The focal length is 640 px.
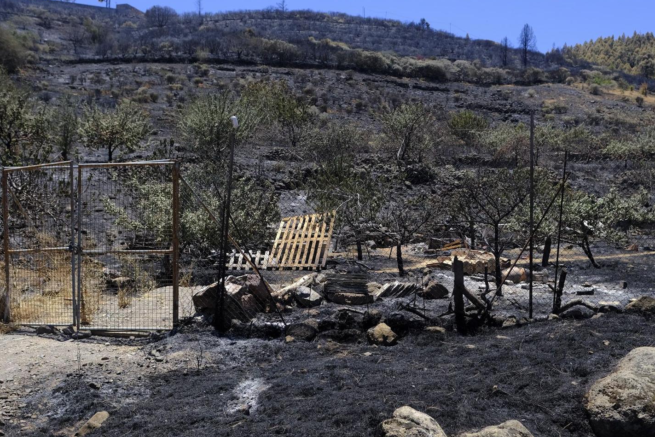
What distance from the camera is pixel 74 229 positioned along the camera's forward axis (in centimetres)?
804

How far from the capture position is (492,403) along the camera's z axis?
4849mm

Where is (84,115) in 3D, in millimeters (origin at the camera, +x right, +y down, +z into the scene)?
(-9797, -4152, 26443)

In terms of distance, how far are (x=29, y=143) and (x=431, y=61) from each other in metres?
46.1

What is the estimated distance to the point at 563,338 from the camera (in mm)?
5989

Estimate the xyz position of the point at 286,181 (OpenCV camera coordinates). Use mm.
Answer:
(-1538, -1379, 24102)

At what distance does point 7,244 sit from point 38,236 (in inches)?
85.6

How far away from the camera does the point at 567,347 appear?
18.8 ft

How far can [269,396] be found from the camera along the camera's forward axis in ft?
17.5

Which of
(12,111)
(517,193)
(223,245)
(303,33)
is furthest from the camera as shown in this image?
(303,33)

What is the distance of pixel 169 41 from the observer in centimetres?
6041

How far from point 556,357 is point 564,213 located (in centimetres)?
706

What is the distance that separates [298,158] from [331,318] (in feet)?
67.0

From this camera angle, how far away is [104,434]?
4.95 metres

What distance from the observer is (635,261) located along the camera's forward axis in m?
12.4

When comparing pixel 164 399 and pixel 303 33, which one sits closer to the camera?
pixel 164 399

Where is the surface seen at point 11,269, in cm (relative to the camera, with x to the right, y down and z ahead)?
(-436, 70, 904)

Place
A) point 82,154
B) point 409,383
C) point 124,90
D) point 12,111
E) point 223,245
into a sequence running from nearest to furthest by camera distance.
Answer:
1. point 409,383
2. point 223,245
3. point 12,111
4. point 82,154
5. point 124,90

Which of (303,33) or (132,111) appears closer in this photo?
(132,111)

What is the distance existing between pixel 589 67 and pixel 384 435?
83719 millimetres

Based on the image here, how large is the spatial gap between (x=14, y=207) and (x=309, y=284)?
7332mm

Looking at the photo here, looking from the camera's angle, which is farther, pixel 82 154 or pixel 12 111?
pixel 82 154

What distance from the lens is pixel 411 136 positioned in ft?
99.4
